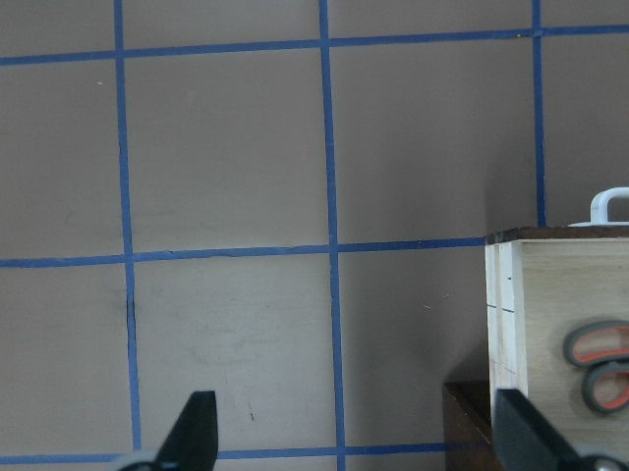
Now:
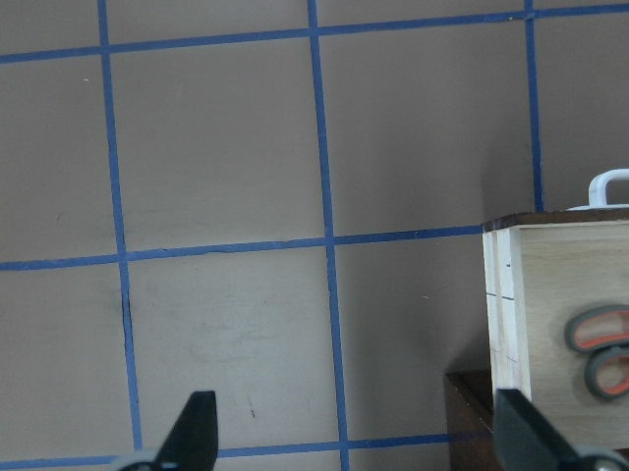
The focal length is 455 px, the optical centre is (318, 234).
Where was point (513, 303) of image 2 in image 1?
[513, 316]
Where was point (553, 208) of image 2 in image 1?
[555, 223]
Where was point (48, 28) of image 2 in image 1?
[65, 31]
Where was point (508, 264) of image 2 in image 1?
[509, 277]
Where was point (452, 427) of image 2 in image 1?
[449, 436]
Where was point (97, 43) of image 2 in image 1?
[112, 48]
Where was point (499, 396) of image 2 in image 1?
on the gripper
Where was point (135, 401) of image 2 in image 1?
[136, 401]
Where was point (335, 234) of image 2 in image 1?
[339, 241]
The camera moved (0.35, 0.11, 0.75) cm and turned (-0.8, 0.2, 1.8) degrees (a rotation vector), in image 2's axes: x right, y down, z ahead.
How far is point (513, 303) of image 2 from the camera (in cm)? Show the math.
Match in image 1: (513, 316)
Lens distortion: small
Corrected for the turn = (513, 316) rotated by (0.8, -0.2, -1.8) degrees = (513, 303)
Parallax in x = 513 - 513 = 0 px, too small to triangulate
Estimated depth ≈ 35.9 cm
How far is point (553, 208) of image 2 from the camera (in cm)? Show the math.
Match in image 1: (555, 223)
Lens distortion: small
Corrected for the turn = (555, 223) rotated by (0.8, -0.2, -1.8) degrees = (553, 209)
Parallax in y = 209 - 208 = 1 px, too small to triangulate
Estimated depth ≈ 52.0 cm
